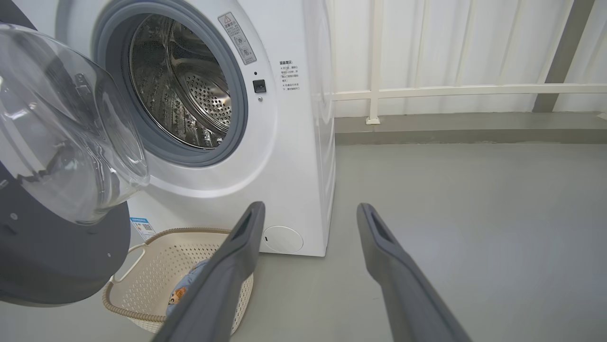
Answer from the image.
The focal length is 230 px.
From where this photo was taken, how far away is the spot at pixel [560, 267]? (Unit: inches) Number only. 19.9
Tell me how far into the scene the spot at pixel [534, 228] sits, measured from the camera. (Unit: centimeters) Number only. 61.0
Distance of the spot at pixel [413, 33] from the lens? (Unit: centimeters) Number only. 101.3
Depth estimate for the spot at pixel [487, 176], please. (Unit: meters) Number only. 0.841
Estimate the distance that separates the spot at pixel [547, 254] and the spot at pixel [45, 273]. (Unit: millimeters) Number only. 919
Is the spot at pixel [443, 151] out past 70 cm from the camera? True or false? True
